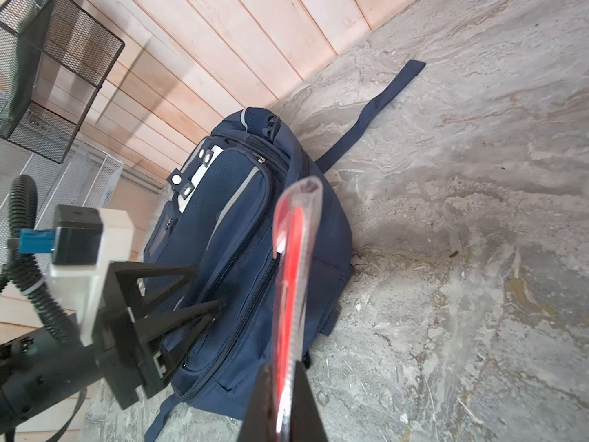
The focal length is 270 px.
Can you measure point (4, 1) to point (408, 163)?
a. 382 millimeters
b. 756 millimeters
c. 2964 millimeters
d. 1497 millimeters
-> b.
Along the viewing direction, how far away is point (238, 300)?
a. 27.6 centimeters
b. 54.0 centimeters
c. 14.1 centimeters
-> a.
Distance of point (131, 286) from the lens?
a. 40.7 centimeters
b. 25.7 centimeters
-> b.
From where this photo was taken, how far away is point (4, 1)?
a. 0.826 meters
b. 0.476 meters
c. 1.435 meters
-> b.
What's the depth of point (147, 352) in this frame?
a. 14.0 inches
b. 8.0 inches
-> b.
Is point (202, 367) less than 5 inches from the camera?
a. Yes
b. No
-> b.
